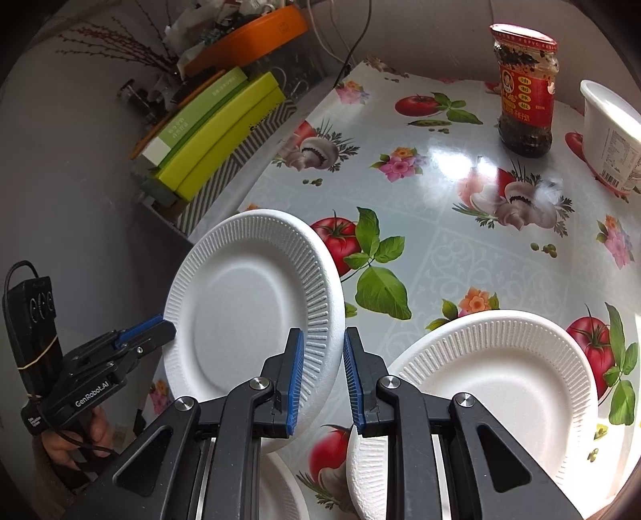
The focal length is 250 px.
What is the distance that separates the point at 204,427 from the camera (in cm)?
6.0

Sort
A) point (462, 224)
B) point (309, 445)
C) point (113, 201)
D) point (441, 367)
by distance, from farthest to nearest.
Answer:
1. point (113, 201)
2. point (462, 224)
3. point (309, 445)
4. point (441, 367)

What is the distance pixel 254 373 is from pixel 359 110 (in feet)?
1.142

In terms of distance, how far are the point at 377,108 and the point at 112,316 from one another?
1.174 metres

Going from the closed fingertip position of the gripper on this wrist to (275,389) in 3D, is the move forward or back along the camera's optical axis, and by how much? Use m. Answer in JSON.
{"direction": "back", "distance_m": 0.053}

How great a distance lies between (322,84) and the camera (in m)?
0.439

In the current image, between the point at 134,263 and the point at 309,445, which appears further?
the point at 134,263

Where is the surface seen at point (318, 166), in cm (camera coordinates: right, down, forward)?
(-0.3, -12.9, 28.1)

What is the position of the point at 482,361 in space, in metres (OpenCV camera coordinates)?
(0.103, 0.057, 0.124)

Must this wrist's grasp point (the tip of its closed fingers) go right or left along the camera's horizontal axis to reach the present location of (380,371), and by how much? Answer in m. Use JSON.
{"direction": "right", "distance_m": 0.021}

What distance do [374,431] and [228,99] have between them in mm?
485

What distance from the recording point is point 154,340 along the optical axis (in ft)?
0.530

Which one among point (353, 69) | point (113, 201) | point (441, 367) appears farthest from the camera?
point (113, 201)

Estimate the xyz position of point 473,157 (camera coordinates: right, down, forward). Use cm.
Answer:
(15.6, -11.7, 19.6)

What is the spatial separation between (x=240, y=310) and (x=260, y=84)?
40.3 cm

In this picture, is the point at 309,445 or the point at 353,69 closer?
the point at 309,445

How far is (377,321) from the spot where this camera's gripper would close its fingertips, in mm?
62

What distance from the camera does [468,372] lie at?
126 millimetres

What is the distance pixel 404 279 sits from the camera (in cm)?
17.9

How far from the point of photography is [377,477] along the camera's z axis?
4.36 inches

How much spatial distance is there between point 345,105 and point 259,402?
367 mm

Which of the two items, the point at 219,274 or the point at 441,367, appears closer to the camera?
the point at 441,367

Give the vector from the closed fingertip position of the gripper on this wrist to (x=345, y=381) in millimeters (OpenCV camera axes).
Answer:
(17, 43, 37)

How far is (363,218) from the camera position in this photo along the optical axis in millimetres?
221

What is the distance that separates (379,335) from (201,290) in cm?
14.6

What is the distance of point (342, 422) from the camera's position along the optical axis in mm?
152

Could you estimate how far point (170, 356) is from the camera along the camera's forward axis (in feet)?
0.576
